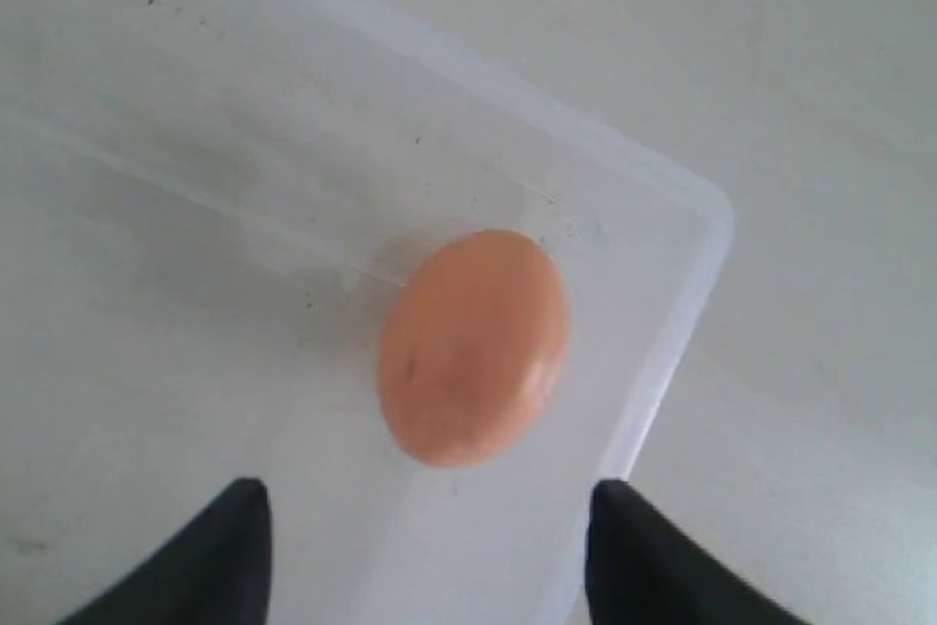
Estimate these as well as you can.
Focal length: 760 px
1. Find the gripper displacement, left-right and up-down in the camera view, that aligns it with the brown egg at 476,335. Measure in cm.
0.9cm to the right; 1.5cm up.
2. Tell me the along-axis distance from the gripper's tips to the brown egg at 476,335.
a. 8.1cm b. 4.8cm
b.
